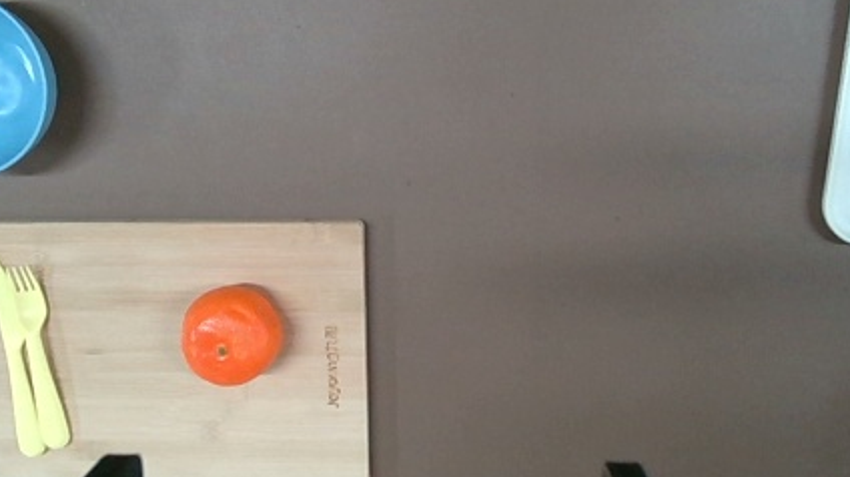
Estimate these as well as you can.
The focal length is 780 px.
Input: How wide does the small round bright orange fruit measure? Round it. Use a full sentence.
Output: For the small round bright orange fruit, the width is 7 cm.
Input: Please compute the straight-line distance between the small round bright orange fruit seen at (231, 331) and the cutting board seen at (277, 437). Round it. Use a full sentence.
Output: From the small round bright orange fruit seen at (231, 331) to the cutting board seen at (277, 437) it is 12 cm.
